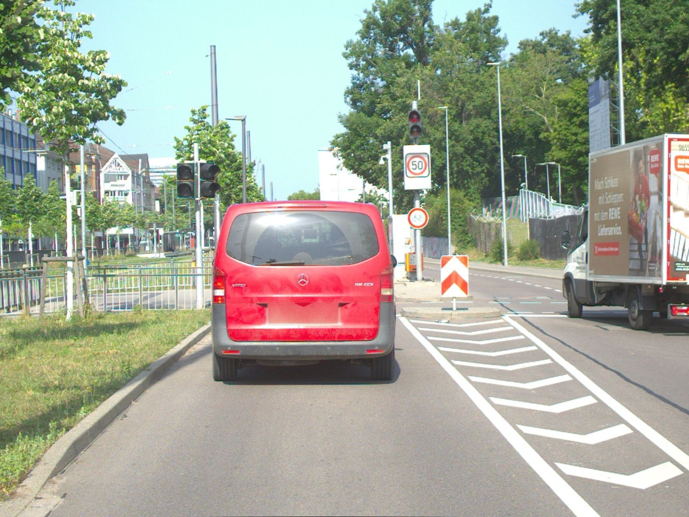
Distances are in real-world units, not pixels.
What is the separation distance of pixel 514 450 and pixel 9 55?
904 cm

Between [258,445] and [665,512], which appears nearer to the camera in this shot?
[665,512]

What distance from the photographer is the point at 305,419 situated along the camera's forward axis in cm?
1217

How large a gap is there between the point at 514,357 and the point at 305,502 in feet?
32.9

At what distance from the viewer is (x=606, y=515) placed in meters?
8.02

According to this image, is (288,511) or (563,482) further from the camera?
(563,482)

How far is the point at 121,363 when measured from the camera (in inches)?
647

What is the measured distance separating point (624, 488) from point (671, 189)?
14.1 meters

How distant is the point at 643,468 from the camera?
9574 mm

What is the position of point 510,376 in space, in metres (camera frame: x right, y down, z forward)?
(1.76, 1.24, 15.64)

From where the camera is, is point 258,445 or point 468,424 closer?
point 258,445

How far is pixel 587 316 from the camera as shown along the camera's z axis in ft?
89.0

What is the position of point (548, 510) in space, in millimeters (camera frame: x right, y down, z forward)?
(1132, 1384, 8196)

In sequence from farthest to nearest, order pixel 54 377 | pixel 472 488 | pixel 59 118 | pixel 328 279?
1. pixel 59 118
2. pixel 54 377
3. pixel 328 279
4. pixel 472 488

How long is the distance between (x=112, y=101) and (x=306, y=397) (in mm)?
12965

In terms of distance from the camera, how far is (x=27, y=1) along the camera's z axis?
674 inches

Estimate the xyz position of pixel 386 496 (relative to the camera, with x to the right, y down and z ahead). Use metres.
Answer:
(0.25, 1.37, 8.57)

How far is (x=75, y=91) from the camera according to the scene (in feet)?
82.9

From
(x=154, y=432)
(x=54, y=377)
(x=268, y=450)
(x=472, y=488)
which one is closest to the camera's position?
(x=472, y=488)

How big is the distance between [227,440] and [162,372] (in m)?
4.30

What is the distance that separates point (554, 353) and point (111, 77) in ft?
34.3

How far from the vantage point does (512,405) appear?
1310 cm

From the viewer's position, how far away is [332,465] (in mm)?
9746
